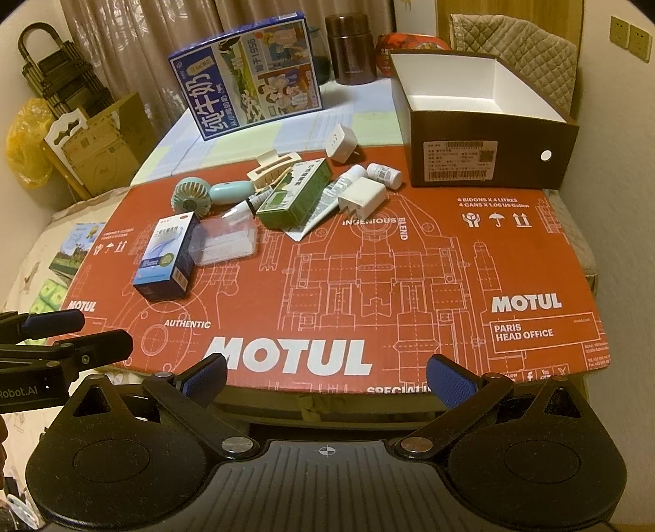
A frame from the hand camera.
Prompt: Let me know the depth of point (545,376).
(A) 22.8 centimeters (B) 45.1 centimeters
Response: (A)

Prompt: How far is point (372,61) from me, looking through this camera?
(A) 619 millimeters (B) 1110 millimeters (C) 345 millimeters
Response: (A)

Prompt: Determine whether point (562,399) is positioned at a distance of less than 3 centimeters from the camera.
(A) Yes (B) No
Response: (B)

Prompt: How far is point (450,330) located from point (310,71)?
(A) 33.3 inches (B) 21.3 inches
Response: (B)

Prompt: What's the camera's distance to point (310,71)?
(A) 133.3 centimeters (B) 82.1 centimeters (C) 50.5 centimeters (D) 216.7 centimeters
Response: (C)

